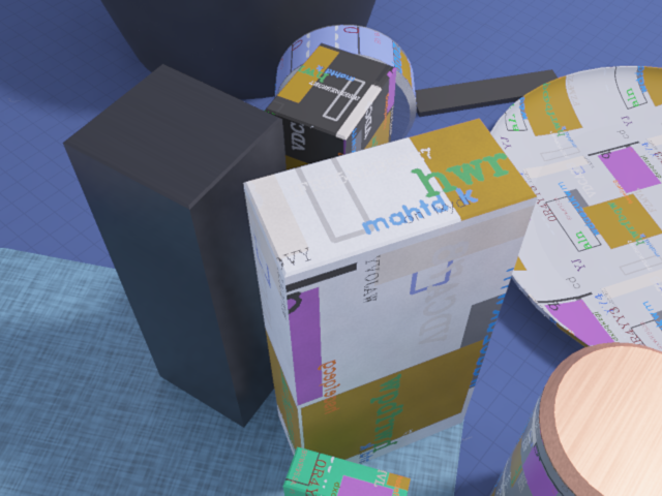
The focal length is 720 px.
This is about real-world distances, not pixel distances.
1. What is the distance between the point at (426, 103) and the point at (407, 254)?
0.298 metres
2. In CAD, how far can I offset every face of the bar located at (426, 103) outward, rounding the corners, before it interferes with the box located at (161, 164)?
0.196 metres
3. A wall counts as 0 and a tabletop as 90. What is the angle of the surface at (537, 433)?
2°
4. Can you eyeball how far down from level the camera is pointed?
53°
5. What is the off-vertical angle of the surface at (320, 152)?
0°
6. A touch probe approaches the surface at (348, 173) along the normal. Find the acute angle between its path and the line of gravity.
0°
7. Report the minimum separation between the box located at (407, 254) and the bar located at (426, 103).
0.189 metres
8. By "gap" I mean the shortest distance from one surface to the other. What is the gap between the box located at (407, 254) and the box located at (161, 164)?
0.011 metres
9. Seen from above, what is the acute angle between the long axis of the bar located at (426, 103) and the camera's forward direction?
77°
